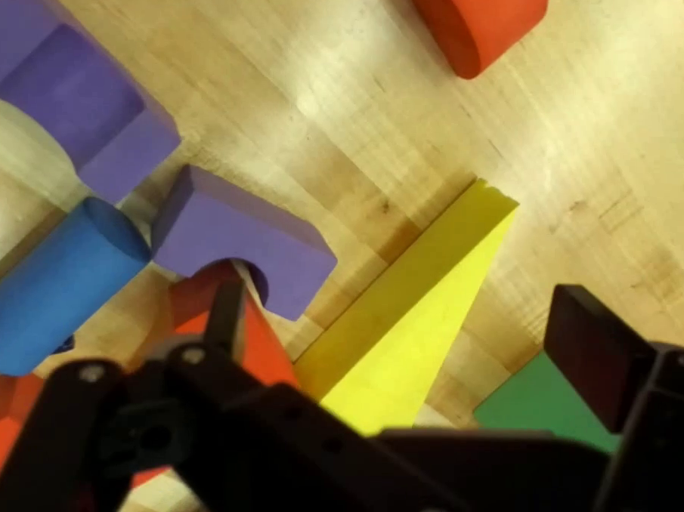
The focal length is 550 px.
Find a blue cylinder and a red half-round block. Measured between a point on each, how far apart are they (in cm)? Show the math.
Blue cylinder: pixel (56, 286), depth ≈ 22.4 cm
Red half-round block: pixel (481, 14), depth ≈ 21.8 cm
Difference across the image ≈ 20.1 cm
Depth difference = 22.4 - 21.8 = 0.6 cm
Distance = √(difference across the image² + depth difference²) = √(20.1² + 0.6²) = 20.1 cm
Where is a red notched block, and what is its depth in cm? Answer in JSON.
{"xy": [267, 346], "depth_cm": 26.1}
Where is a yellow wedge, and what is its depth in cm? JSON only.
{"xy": [419, 319], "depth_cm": 27.3}
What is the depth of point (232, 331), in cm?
12.5
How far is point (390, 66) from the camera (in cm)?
26.0
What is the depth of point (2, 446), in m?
0.251
